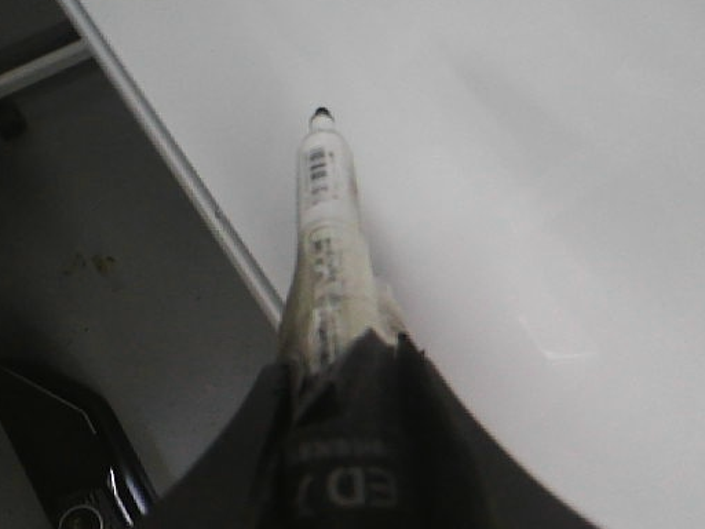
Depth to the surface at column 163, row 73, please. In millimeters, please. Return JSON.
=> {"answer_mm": 392}
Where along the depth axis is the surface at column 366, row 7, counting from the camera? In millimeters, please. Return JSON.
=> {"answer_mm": 340}
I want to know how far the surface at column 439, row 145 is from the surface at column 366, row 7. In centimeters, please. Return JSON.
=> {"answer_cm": 8.5}
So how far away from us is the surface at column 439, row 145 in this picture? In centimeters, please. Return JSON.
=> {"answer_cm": 31.6}
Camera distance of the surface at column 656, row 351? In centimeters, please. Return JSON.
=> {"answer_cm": 28.6}
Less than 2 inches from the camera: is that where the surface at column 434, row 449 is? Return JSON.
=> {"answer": false}
